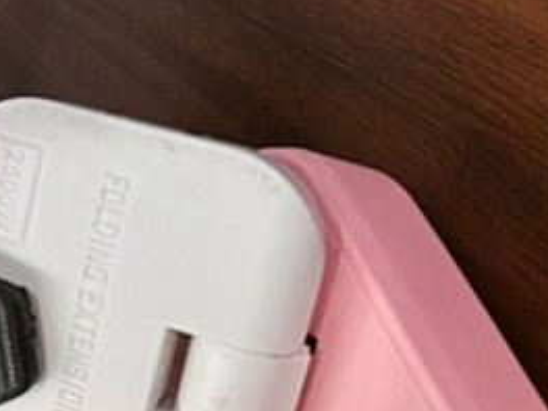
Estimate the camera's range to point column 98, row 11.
~0.193 m
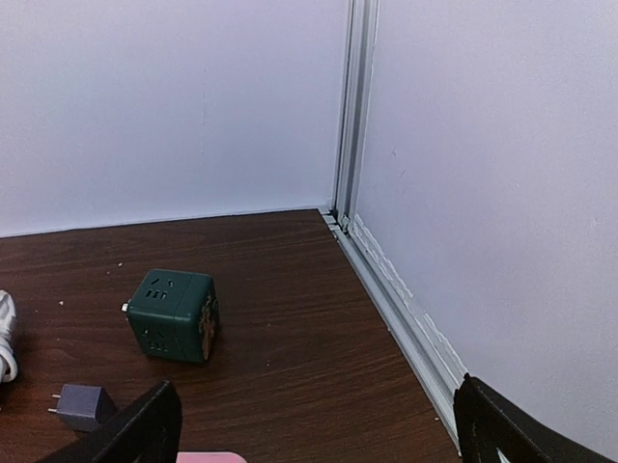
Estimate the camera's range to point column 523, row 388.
~0.191 m
